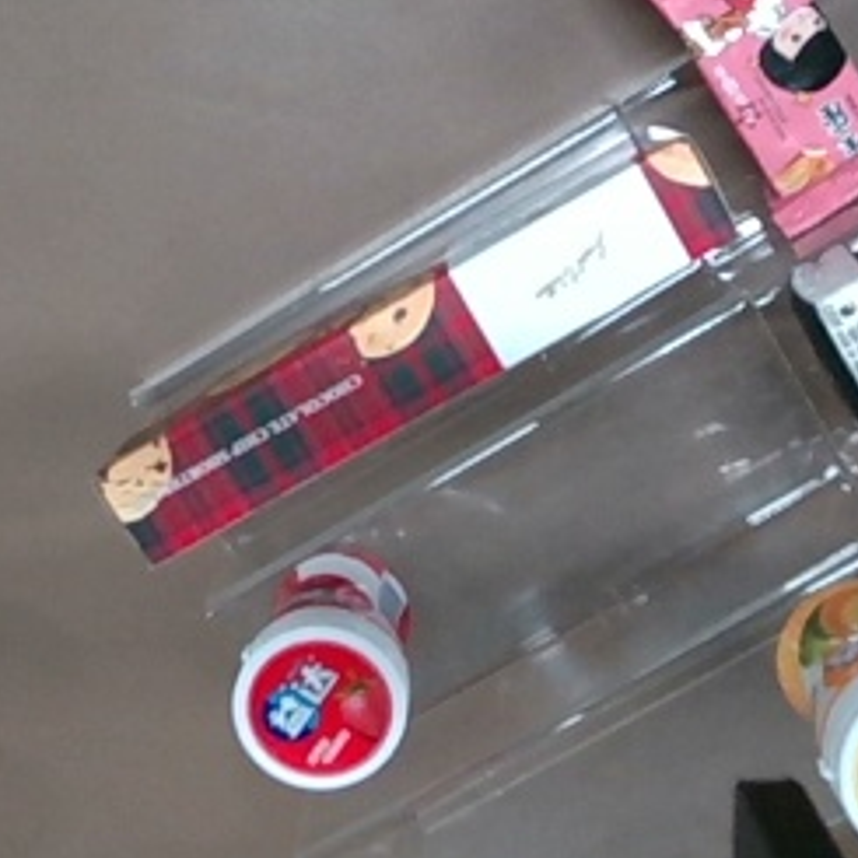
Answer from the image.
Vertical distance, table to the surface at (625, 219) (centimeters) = 11.3
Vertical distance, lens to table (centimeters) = 57.2
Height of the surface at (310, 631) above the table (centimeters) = 17.3
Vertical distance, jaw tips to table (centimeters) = 42.5
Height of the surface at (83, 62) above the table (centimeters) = 0.0
